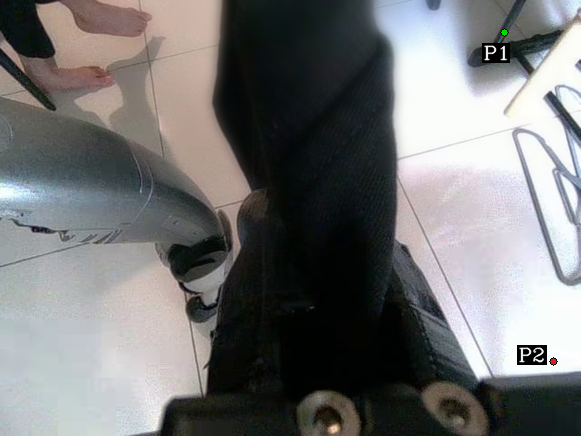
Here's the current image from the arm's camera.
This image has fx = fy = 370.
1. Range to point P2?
Depth: 68.6 centimeters.
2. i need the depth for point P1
About 105.1 centimeters from the camera.
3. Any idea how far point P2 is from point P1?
My estimate is 89.7 centimeters.
